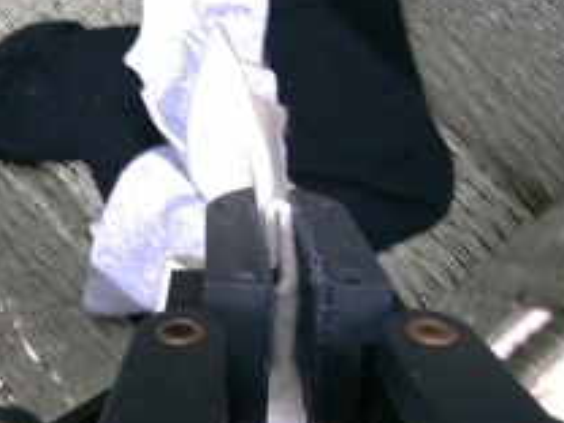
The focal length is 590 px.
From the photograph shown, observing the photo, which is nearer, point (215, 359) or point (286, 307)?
point (215, 359)

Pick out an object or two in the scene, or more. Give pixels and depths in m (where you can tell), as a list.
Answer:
- black sock (351, 109): 0.305 m
- pale sock (229, 134)

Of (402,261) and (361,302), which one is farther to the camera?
(402,261)

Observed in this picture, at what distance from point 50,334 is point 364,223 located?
166 mm

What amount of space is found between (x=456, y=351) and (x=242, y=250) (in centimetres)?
3.2

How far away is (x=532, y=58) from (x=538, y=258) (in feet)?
0.29

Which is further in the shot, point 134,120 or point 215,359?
point 134,120

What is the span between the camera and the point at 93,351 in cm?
30.4

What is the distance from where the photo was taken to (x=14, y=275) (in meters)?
0.29

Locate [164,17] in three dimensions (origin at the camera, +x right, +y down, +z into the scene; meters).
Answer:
(-0.058, -0.095, 0.283)

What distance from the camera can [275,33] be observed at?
0.993 feet

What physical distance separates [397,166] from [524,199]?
6.9 cm

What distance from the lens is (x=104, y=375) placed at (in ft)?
0.95

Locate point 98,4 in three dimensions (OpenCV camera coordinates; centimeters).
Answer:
(-9.9, -11.2, 30.6)

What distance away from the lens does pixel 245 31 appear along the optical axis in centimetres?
29.9

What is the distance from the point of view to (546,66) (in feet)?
0.89

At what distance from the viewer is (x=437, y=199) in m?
0.31

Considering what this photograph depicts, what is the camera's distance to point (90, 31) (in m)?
0.30
